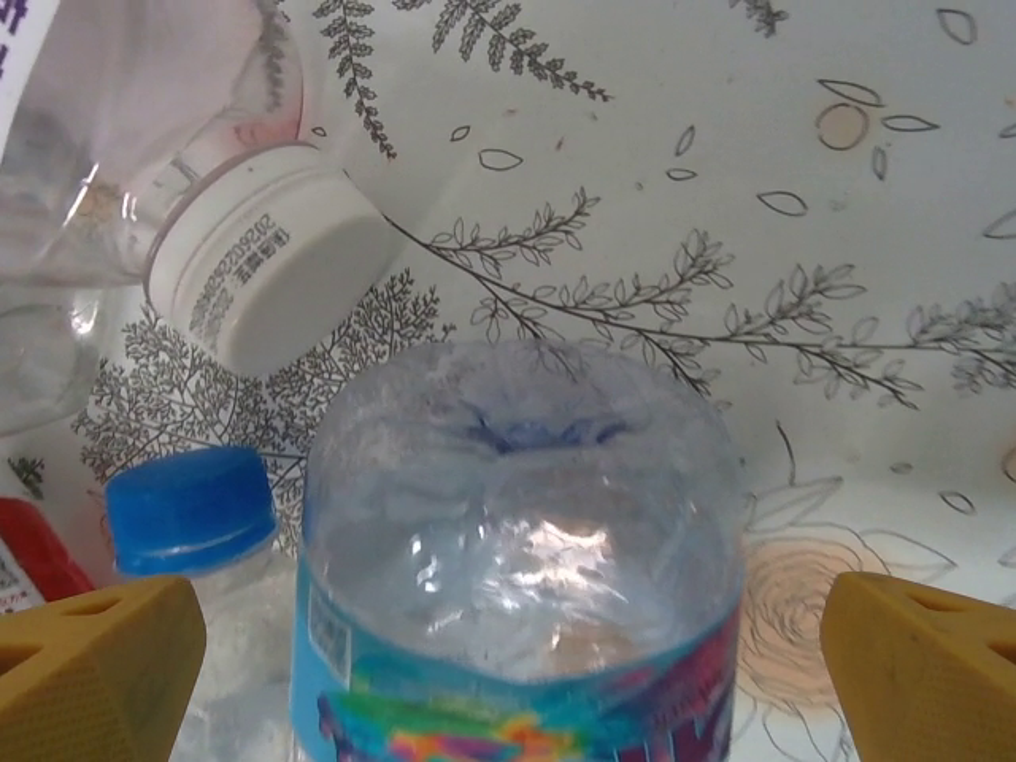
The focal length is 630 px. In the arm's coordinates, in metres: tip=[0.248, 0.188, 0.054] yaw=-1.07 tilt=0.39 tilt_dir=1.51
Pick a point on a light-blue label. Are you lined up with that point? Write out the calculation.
Light-blue label: pixel (372, 702)
Spot straight below the gripper: (513, 607)
Gap right in the picture ≈ -0.017 m
Gap up in the picture ≈ -0.010 m
Picture right, in the arm's axes = (cos(yaw), sin(yaw)) = (cos(-1.07), sin(-1.07)) = (0.480, -0.877)
Picture up, in the arm's axes = (-sin(yaw), cos(yaw)) = (0.877, 0.480)
Move = gap right * picture right + gap up * picture up = -0.017 * (0.480, -0.877) + (-0.010) * (0.877, 0.480) = (-0.017, 0.010) m
Goal = tip + move = (0.248, 0.188) + (-0.017, 0.010) = (0.231, 0.198) m
Length of the move = sqrt((-0.017)^2 + 0.010^2) = 0.01972 m
Lined up (within 0.02 m)? 0.01972 < 0.02, so yes
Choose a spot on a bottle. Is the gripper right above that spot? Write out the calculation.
Bottle: pixel (519, 578)
Spot straight below the gripper: (513, 607)
Gap right in the picture ≈ 0.003 m
Gap up in the picture ≈ 0.009 m
Picture right, in the arm's axes = (cos(yaw), sin(yaw)) = (cos(-1.07), sin(-1.07)) = (0.480, -0.877)
Picture up, in the arm's axes = (-sin(yaw), cos(yaw)) = (0.877, 0.480)
Move = gap right * picture right + gap up * picture up = 0.003 * (0.480, -0.877) + 0.009 * (0.877, 0.480) = (0.009, 0.002) m
Goal = tip + move = (0.248, 0.188) + (0.009, 0.002) = (0.257, 0.190) m
Length of the move = sqrt(0.009^2 + 0.002^2) = 0.009 m
Lined up (within 0.02 m)? 0.009 < 0.02, so yes
